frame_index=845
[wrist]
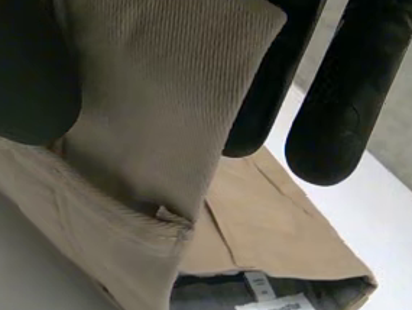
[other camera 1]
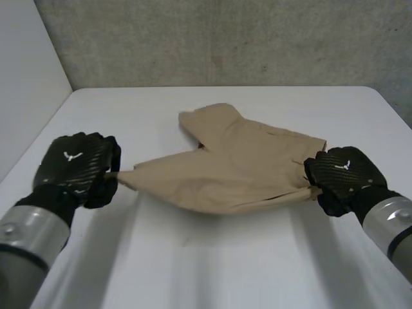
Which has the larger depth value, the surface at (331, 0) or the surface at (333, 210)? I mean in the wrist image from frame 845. Looking at the surface at (331, 0) and the surface at (333, 210), the one further back is the surface at (331, 0).
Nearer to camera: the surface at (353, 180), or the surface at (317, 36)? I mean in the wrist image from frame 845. For the surface at (353, 180) versus the surface at (317, 36), closer to the camera is the surface at (353, 180).
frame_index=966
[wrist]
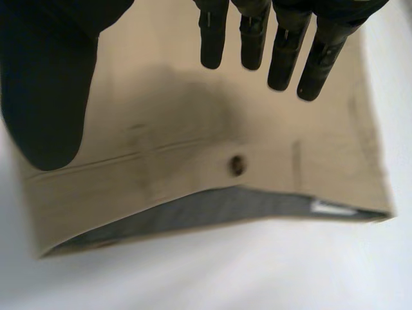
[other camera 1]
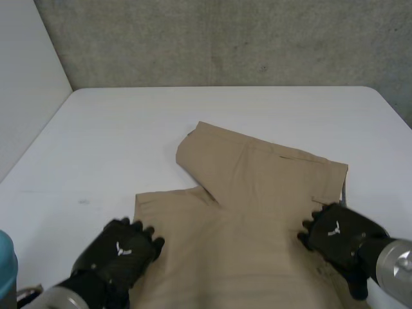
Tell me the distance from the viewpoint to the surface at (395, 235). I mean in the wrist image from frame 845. From the lens, the surface at (395, 235) is about 0.581 m away.
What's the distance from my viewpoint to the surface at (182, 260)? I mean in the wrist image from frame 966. The surface at (182, 260) lies at roughly 0.235 m from the camera.
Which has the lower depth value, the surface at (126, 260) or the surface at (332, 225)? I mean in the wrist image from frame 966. Between the surface at (126, 260) and the surface at (332, 225), the one closer to the camera is the surface at (126, 260).
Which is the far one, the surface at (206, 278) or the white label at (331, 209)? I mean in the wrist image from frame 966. Between the white label at (331, 209) and the surface at (206, 278), the one that lies farther from the camera is the white label at (331, 209).
